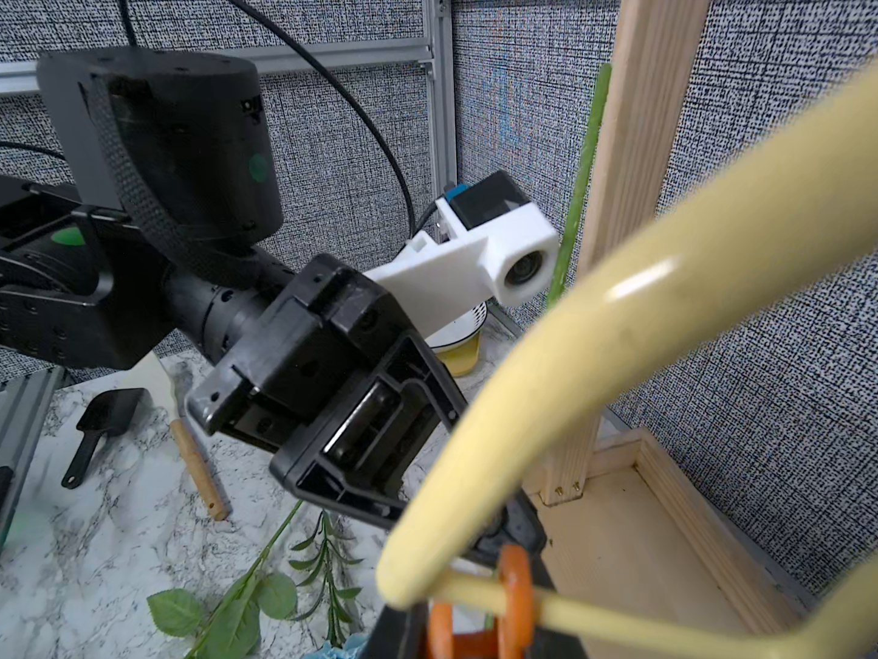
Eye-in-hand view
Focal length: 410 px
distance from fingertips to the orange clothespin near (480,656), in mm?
The fingertips are 15 millimeters from the orange clothespin near (480,656).
